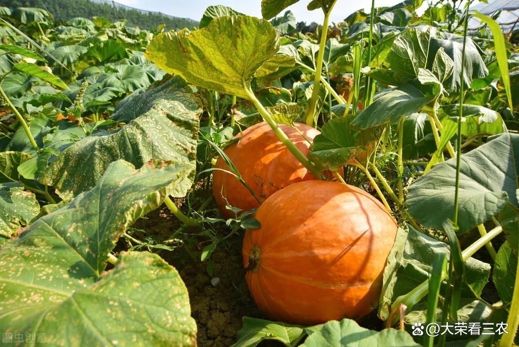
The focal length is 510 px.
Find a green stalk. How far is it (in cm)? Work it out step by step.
Location: (424, 284)
Endpoints: (391, 309), (502, 229)
Apparent size = sqrt((502 - 391)^2 + (309 - 229)^2) = 137 px
Actual size: about 25.3 cm
Distance from the camera = focal length * actual size / apparent size = 510 * 25.3 / 137 = 94.2 cm
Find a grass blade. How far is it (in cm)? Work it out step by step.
Location: (499, 52)
Endpoints: (488, 16), (513, 108)
Apparent size = sqrt((513 - 488)^2 + (108 - 16)^2) = 95 px
Actual size: about 16.9 cm
Distance from the camera = focal length * actual size / apparent size = 510 * 16.9 / 95 = 90.7 cm
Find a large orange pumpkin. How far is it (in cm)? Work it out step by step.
Location: (318, 253)
Endpoints: (254, 297), (384, 208)
Apparent size = sqrt((384 - 254)^2 + (297 - 208)^2) = 158 px
Actual size: about 33.1 cm
Distance from the camera = focal length * actual size / apparent size = 510 * 33.1 / 158 = 106.8 cm
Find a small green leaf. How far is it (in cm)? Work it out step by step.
Location: (217, 53)
Endpoints: (149, 59), (278, 45)
Apparent size = sqrt((278 - 149)^2 + (59 - 45)^2) = 130 px
Actual size: about 31.1 cm
Distance from the camera = focal length * actual size / apparent size = 510 * 31.1 / 130 = 122.0 cm
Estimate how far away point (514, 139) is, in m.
0.99
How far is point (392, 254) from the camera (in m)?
1.02
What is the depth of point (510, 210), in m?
0.96
